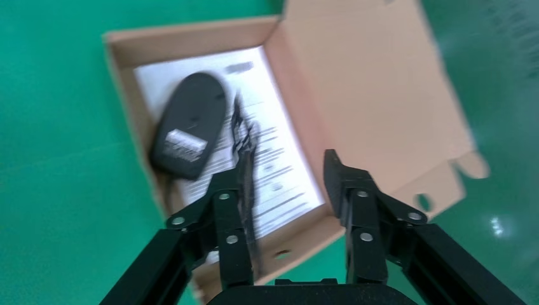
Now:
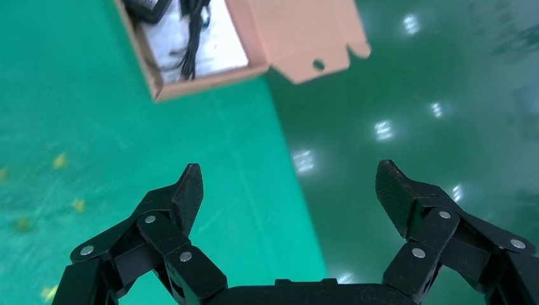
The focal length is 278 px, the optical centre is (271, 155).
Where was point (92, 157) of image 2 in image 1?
out of view
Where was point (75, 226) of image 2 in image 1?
out of view
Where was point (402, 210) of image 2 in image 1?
on the gripper
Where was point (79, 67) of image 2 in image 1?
[96, 239]
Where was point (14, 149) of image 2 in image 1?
out of view
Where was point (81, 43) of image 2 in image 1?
[100, 201]
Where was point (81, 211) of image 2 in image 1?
out of view
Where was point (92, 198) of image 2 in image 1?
out of view
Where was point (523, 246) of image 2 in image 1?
on the gripper
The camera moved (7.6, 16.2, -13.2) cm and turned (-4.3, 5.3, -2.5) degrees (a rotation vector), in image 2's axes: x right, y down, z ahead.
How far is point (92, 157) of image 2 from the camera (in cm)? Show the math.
Match in image 1: out of view, so can't triangulate
Depth by eye: about 35.0 cm
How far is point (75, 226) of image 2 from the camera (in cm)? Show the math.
Match in image 1: out of view, so can't triangulate
Depth by eye: about 33.1 cm
